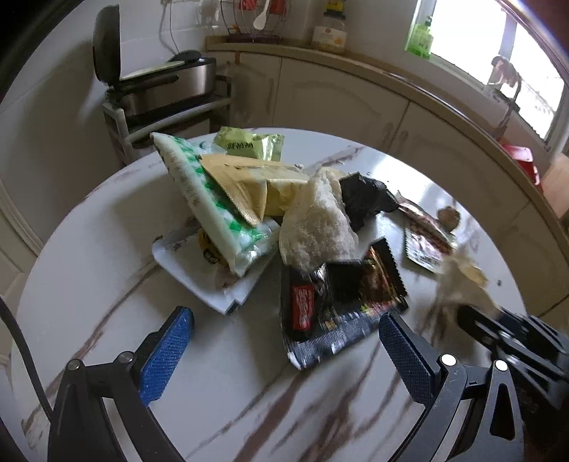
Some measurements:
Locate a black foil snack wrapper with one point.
(x=341, y=302)

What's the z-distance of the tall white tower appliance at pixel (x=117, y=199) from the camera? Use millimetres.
Not found

